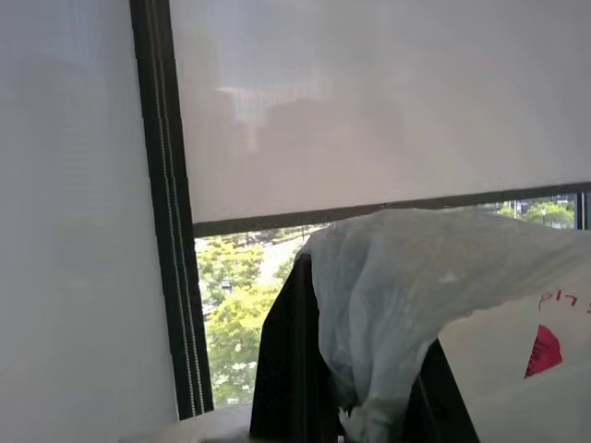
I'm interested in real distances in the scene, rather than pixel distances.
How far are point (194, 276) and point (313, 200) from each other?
0.913 feet

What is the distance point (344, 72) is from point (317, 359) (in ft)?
2.468

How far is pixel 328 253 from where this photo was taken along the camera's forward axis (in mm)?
78

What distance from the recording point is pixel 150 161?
63.5 centimetres

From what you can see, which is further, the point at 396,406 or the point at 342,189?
the point at 342,189

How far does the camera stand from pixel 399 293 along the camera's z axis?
0.219 ft

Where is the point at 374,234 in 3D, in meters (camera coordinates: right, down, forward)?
(0.017, 0.003, 0.076)

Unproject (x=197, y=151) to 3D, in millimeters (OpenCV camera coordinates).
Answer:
(-182, -132, 676)

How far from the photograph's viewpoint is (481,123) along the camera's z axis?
0.858m

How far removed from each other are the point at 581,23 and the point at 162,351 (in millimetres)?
1274

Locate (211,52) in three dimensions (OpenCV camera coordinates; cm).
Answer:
(-15.4, -31.3, 66.0)

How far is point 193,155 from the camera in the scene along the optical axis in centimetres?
67.4

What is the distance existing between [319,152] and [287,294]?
2.241 ft

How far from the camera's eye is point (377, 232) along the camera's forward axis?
0.254 feet

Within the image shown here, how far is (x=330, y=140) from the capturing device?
745 mm

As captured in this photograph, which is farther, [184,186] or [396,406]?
[184,186]

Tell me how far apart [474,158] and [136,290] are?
0.788m

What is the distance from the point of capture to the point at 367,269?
0.071 meters

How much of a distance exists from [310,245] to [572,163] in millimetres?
1187

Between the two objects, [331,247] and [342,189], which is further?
[342,189]

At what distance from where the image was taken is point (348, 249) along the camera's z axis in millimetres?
75
